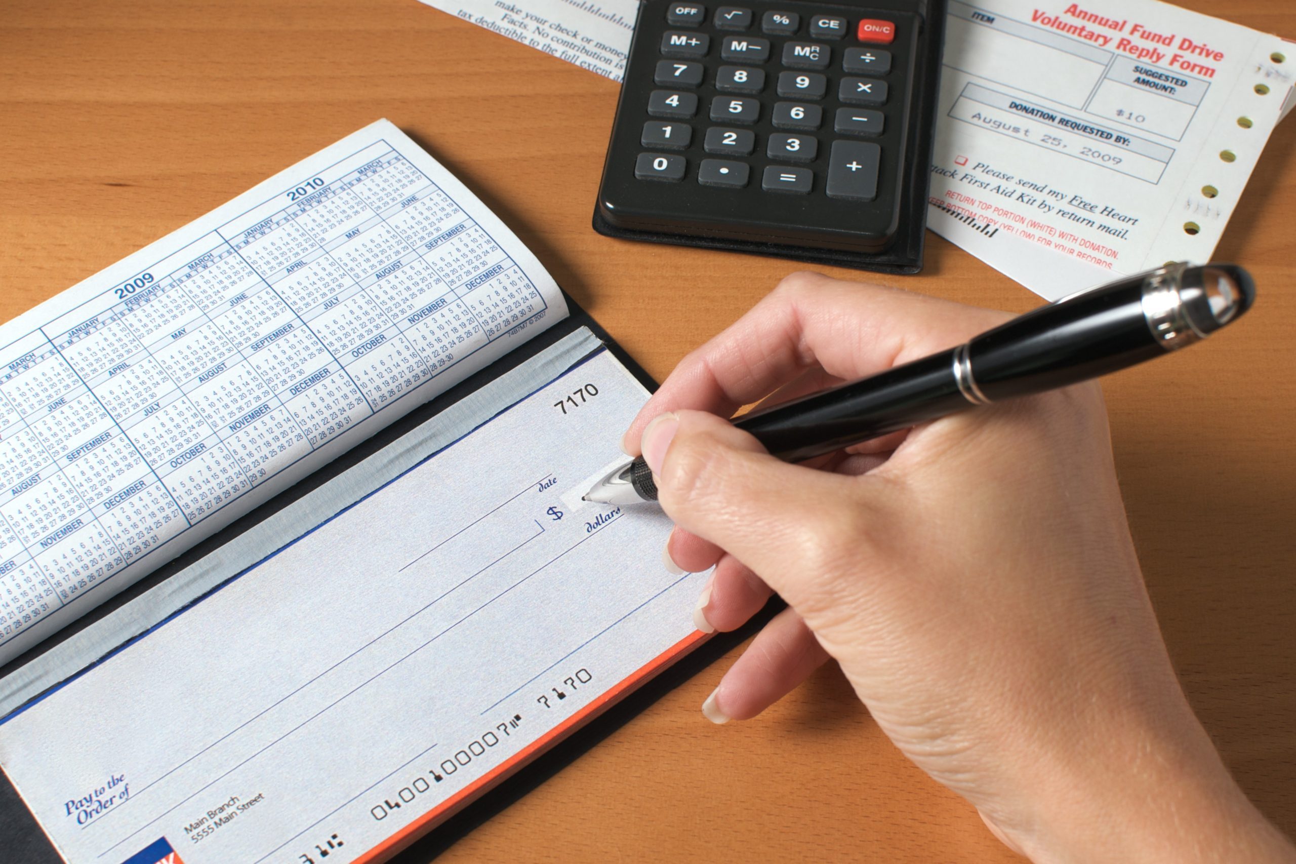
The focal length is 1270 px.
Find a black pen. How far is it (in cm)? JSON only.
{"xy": [994, 367], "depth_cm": 23.5}
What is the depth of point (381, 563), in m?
0.314
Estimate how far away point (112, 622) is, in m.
0.305
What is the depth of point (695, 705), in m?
0.305
